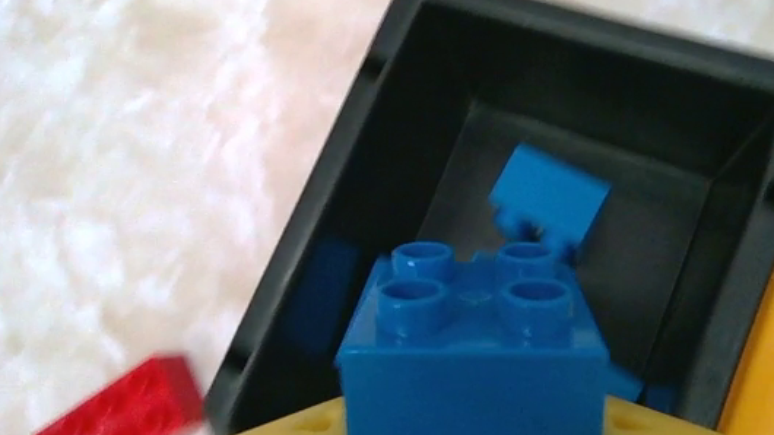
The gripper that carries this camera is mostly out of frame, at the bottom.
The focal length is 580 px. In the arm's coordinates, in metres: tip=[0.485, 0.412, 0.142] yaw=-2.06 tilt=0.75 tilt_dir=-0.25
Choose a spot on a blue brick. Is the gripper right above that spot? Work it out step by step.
Blue brick: pixel (473, 407)
Going straight down, the gripper lands at: (462, 426)
Offset right in the image ≈ 0.007 m
Offset up in the image ≈ 0.004 m
Image right, in the arm's axes = (cos(yaw), sin(yaw)) = (cos(-2.06), sin(-2.06)) = (-0.470, -0.883)
Image up, in the arm's axes = (-sin(yaw), cos(yaw)) = (0.883, -0.470)
Move = offset right * image right + offset up * image up = 0.007 * (-0.470, -0.883) + 0.004 * (0.883, -0.470) = (0.000, -0.008) m
New position = tip + move = (0.485, 0.412) + (0.000, -0.008) = (0.485, 0.404) m
Length of the move = sqrt(0.000^2 + (-0.008)^2) = 0.008 m
Lined up (within 0.02 m)? 0.008 < 0.02, so yes
